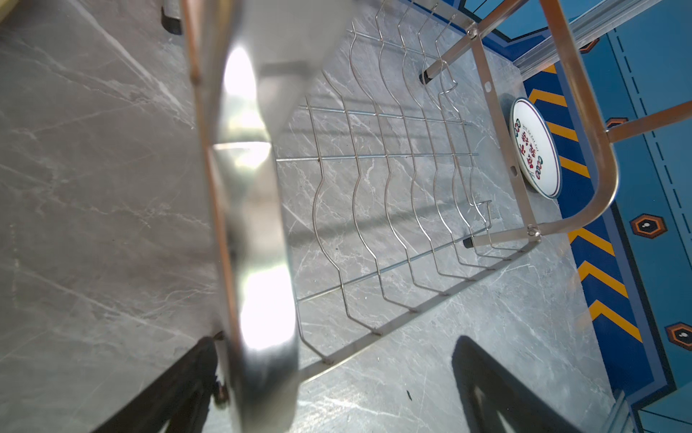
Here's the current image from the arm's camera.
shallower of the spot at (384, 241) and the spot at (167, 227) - The spot at (167, 227)
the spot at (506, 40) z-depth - 560 mm
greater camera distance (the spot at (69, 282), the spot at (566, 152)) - The spot at (566, 152)
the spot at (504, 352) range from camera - 328 mm
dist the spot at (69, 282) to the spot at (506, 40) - 800 mm
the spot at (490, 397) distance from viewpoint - 76 mm
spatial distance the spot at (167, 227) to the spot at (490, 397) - 188 mm
